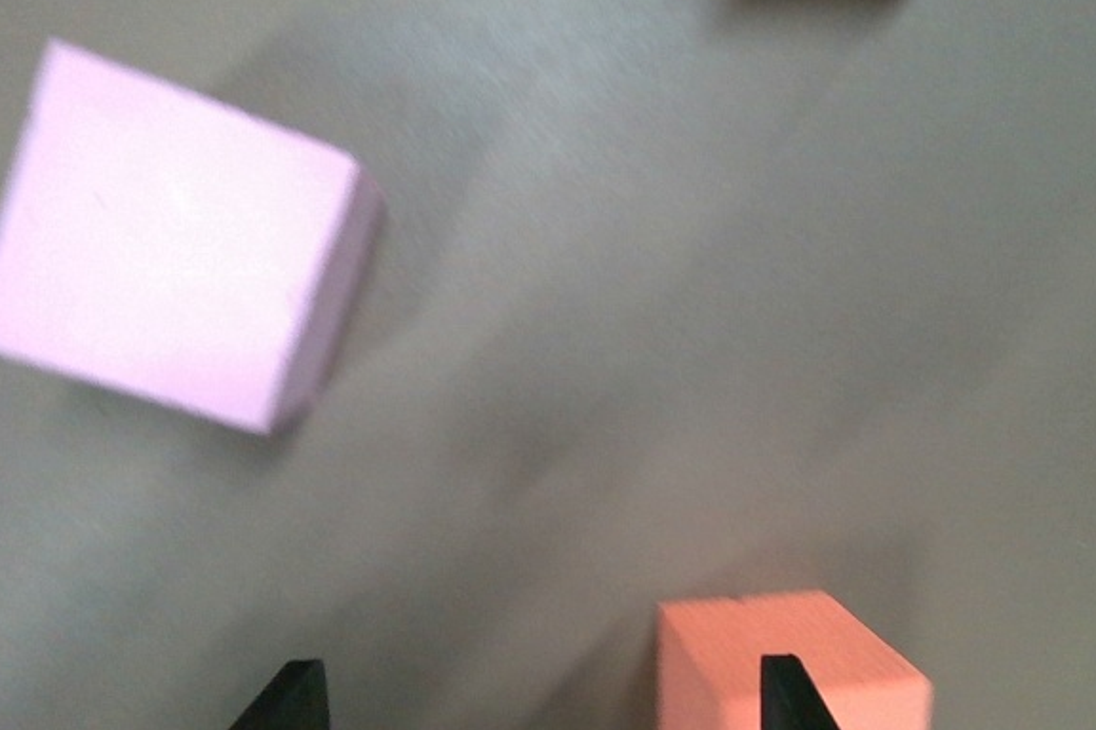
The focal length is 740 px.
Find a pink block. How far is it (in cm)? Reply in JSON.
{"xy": [177, 251], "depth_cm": 15.1}
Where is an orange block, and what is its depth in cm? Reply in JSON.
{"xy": [714, 641], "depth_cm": 22.1}
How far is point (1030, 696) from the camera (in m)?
0.28
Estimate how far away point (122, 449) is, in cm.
20.8
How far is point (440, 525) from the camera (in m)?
0.23
